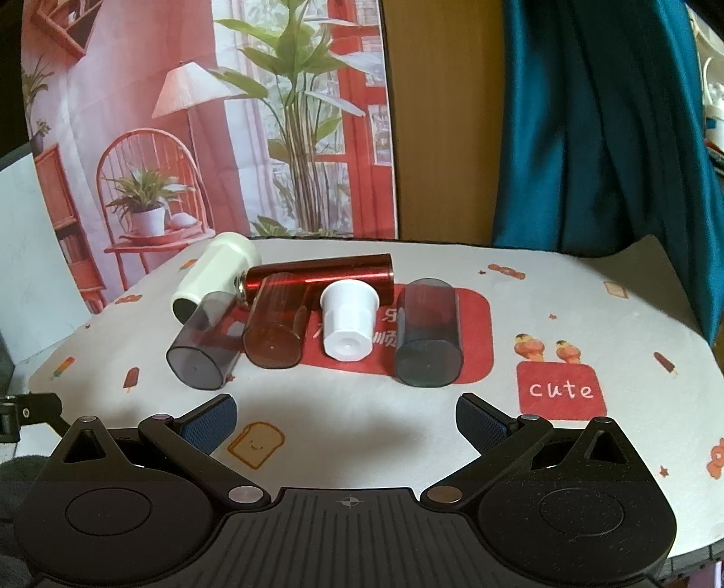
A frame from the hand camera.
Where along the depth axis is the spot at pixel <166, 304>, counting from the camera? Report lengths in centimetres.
It's about 48.5 cm away.
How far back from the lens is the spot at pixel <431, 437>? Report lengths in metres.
It's about 0.262 m away.
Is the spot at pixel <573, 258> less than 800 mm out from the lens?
yep
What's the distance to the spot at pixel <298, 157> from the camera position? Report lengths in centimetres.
Somewhere near 73.2 cm.
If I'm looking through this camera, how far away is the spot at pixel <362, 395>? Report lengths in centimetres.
That's 30.9 cm.
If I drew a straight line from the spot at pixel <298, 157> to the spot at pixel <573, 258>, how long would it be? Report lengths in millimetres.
Around 630 mm.
